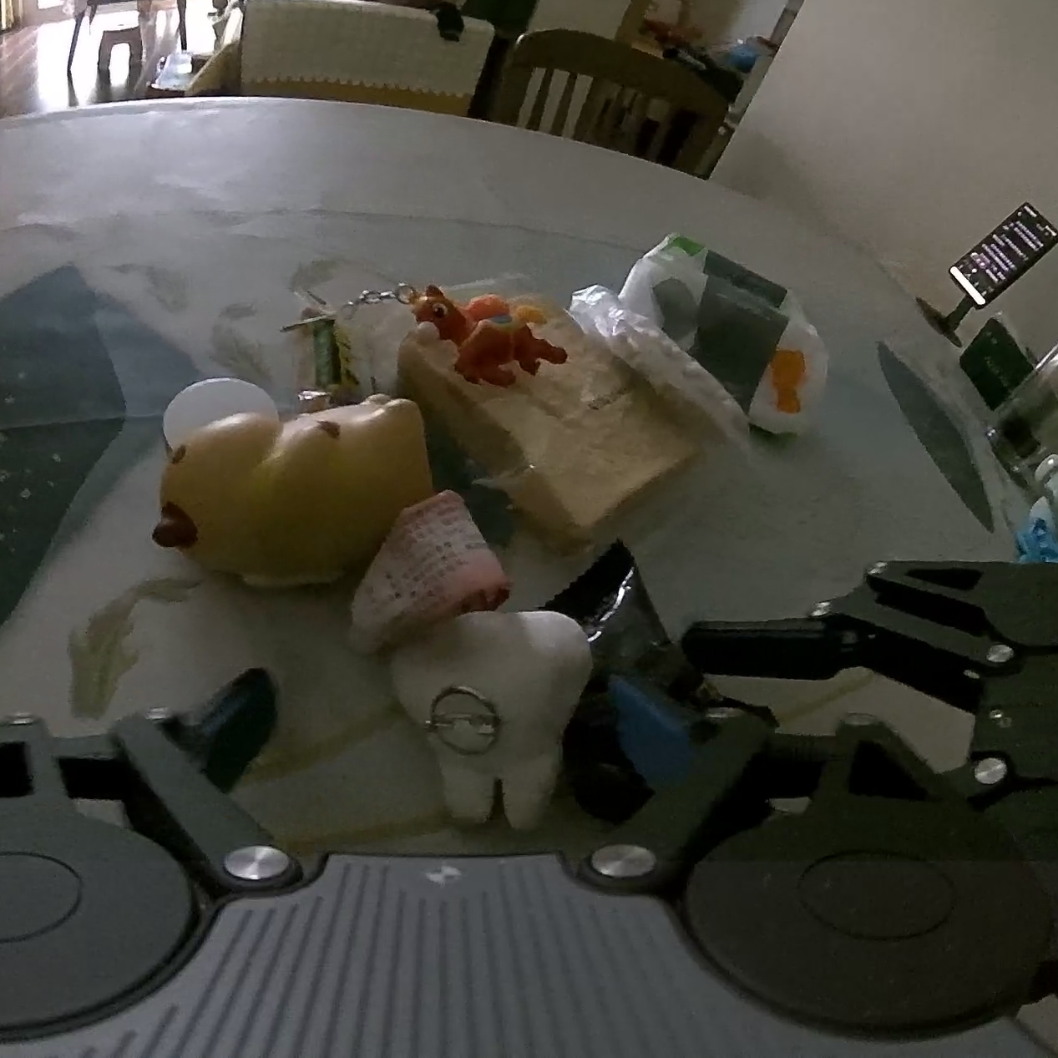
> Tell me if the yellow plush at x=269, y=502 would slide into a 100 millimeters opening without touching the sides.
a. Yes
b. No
a
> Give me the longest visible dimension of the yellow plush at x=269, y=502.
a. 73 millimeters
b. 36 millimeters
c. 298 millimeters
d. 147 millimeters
a
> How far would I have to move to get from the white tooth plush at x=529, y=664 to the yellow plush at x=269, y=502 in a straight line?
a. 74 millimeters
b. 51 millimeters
a
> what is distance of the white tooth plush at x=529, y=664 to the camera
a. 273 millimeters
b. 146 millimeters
b
